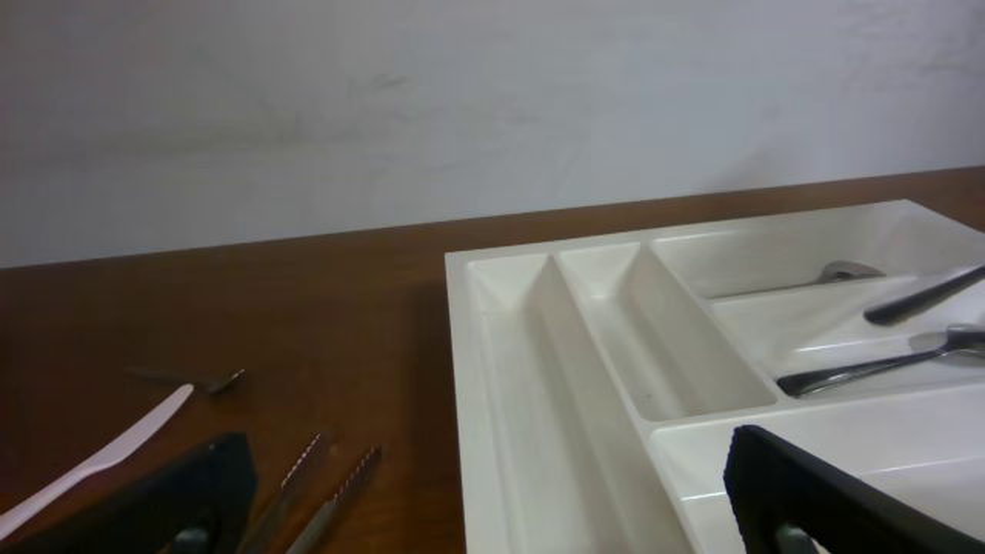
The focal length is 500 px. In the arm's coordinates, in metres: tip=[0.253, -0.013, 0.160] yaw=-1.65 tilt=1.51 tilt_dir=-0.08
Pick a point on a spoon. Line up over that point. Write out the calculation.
Spoon: at (217, 385)
Spot straight below the gripper: below the image
Gap right in the image ≈ -0.222 m
Gap up in the image ≈ 0.224 m
Image right, in the arm's axes = (cos(yaw), sin(yaw)) = (cos(-1.65), sin(-1.65)) = (-0.079, -0.997)
Image up, in the arm's axes = (-sin(yaw), cos(yaw)) = (0.997, -0.079)
Move = gap right * image right + gap up * image up = -0.222 * (-0.079, -0.997) + 0.224 * (0.997, -0.079) = (0.241, 0.204) m
Target = tip + move = (0.253, -0.013) + (0.241, 0.204) = (0.494, 0.191) m
Length of the move = sqrt(0.241^2 + 0.204^2) = 0.316 m
Lined up to begin with (within 0.02 m)? 0.316 >= 0.02, so no
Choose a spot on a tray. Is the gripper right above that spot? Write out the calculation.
Tray: at (624, 345)
Spot straight below the gripper: below the image
Gap right in the image ≈ 0.092 m
Gap up in the image ≈ 0.248 m
Image right, in the arm's axes = (cos(yaw), sin(yaw)) = (cos(-1.65), sin(-1.65)) = (-0.079, -0.997)
Image up, in the arm's axes = (-sin(yaw), cos(yaw)) = (0.997, -0.079)
Move = gap right * image right + gap up * image up = 0.092 * (-0.079, -0.997) + 0.248 * (0.997, -0.079) = (0.240, -0.111) m
Target = tip + move = (0.253, -0.013) + (0.240, -0.111) = (0.493, -0.124) m
Length of the move = sqrt(0.240^2 + (-0.111)^2) = 0.264 m
Lined up (within 0.02 m)? 0.264 >= 0.02, so no
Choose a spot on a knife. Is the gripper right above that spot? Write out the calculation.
Knife: at (360, 474)
Spot straight below the gripper: below the image
Gap right in the image ≈ -0.091 m
Gap up in the image ≈ 0.137 m
Image right, in the arm's axes = (cos(yaw), sin(yaw)) = (cos(-1.65), sin(-1.65)) = (-0.079, -0.997)
Image up, in the arm's axes = (-sin(yaw), cos(yaw)) = (0.997, -0.079)
Move = gap right * image right + gap up * image up = -0.091 * (-0.079, -0.997) + 0.137 * (0.997, -0.079) = (0.144, 0.080) m
Target = tip + move = (0.253, -0.013) + (0.144, 0.080) = (0.397, 0.067) m
Length of the move = sqrt(0.144^2 + 0.080^2) = 0.165 m
Lined up (within 0.02 m)? 0.165 >= 0.02, so no
